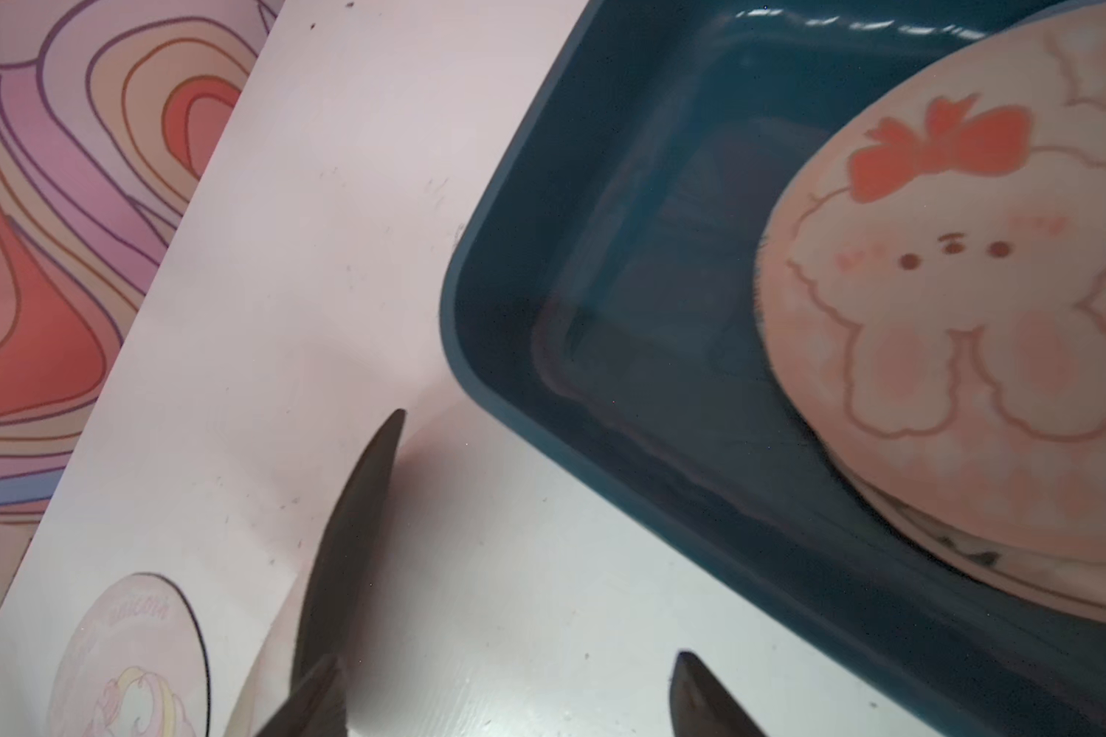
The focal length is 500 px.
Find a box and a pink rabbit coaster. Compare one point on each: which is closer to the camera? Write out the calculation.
Box: at (592, 302), depth ~ 25.8 cm
Pink rabbit coaster: at (976, 324), depth ~ 16.6 cm
Comparison: 16.6 < 25.8
Answer: pink rabbit coaster
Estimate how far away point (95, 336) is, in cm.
47.5
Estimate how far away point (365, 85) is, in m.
0.388
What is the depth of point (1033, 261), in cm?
16.3
